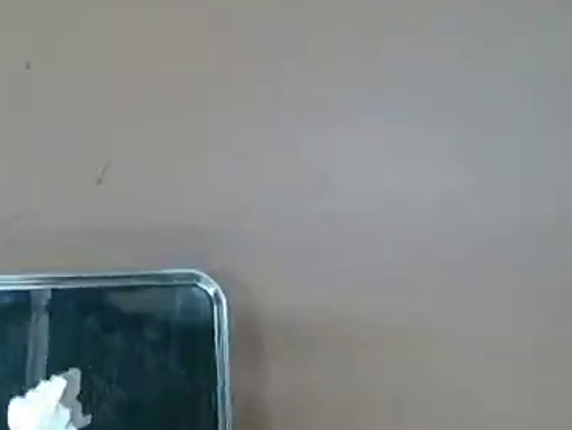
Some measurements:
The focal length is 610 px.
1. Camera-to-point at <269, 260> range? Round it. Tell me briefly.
Depth: 0.43 m.
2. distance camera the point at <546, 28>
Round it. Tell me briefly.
The point at <546, 28> sits about 0.42 m away.
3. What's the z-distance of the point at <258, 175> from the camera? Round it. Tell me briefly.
Maybe 0.43 m.
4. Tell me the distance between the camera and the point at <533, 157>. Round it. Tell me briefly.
It's about 0.42 m away.
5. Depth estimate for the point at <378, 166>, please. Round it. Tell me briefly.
It's roughly 0.43 m from the lens.
